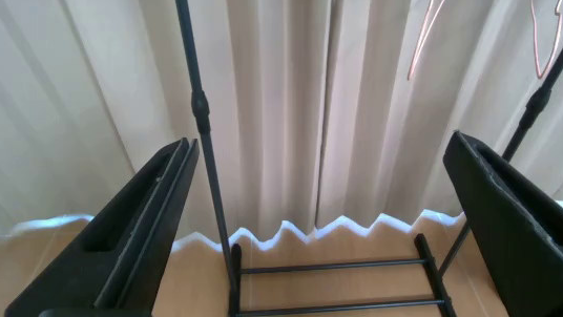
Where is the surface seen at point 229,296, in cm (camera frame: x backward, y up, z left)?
(-125.1, -50.1, 18.7)

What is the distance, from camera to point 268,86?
3.339ft

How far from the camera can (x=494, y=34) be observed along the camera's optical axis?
960 mm

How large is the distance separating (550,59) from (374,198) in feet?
2.408

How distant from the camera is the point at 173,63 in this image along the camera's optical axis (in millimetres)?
973

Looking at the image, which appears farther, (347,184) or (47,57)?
(347,184)

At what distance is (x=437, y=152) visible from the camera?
1204mm

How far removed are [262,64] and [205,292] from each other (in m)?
0.864

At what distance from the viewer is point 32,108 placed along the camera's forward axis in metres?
1.070

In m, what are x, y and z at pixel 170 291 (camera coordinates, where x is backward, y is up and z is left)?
(-1.304, -0.500, 0.415)

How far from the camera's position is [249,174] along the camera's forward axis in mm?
1257

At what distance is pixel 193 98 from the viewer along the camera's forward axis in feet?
2.238

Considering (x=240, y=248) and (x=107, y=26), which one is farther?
(x=240, y=248)

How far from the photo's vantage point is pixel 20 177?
50.50 inches

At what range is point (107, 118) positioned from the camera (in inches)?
43.15

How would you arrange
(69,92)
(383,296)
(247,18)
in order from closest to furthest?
(247,18)
(69,92)
(383,296)

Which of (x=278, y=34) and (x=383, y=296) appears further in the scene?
(x=383, y=296)

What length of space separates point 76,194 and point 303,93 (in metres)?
0.978

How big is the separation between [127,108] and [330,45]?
628 millimetres

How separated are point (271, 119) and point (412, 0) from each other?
1.680ft

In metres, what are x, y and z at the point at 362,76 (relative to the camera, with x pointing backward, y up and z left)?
(-1.035, 0.249, -0.246)

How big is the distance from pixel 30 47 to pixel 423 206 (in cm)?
149.3

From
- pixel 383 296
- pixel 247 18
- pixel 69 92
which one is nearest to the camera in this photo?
pixel 247 18
